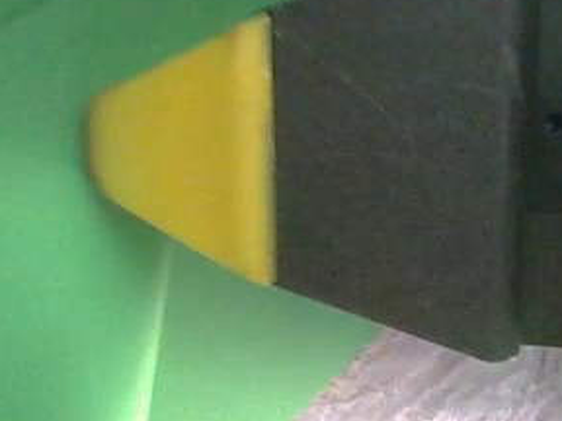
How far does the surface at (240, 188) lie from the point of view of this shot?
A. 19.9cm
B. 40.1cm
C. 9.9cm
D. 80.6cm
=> C. 9.9cm
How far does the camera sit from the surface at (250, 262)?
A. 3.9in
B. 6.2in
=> A. 3.9in
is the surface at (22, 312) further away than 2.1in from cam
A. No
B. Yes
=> B. Yes
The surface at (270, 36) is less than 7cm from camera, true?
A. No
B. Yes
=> A. No
